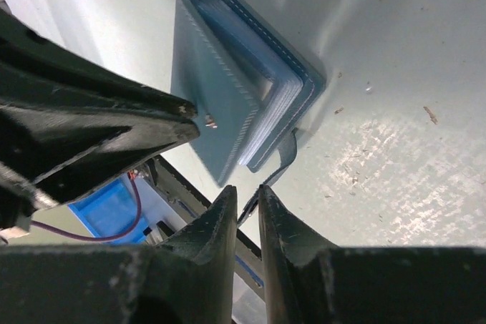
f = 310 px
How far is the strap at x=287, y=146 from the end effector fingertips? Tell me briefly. About 0.037 m.
